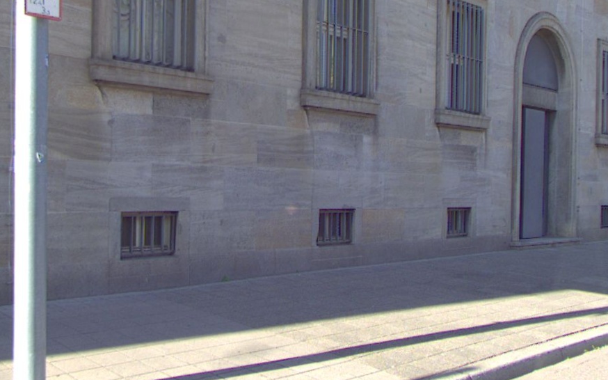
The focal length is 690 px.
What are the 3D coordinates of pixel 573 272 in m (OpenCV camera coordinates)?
(4.22, 1.21, 11.04)

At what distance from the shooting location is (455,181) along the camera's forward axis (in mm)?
12689

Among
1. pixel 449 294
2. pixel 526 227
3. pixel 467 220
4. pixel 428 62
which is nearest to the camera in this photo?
pixel 449 294

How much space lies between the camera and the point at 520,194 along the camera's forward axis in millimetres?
14422

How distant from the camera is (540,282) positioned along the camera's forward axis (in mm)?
10028

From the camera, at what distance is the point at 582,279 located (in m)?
10.4

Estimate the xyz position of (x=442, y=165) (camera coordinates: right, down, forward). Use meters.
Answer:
(2.56, -0.40, 12.39)

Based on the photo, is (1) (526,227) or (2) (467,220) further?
(1) (526,227)

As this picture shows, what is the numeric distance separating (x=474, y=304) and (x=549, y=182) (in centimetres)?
897

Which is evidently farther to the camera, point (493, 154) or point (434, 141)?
point (493, 154)

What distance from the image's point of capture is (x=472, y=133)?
1306 cm

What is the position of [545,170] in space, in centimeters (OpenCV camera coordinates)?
(541, -41, 1562)

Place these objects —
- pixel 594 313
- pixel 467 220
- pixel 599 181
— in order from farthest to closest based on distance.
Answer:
pixel 599 181 > pixel 467 220 > pixel 594 313

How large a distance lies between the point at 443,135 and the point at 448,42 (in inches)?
63.5

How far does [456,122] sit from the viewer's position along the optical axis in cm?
1252

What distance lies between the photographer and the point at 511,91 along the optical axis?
14.1m

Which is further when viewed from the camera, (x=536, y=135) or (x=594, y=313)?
(x=536, y=135)

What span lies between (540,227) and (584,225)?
1574 millimetres

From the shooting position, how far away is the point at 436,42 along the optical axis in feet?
40.0

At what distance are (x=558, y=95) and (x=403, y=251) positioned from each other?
6.70 metres

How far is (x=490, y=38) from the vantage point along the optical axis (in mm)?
13393

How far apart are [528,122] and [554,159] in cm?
165

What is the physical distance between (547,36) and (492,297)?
877 cm
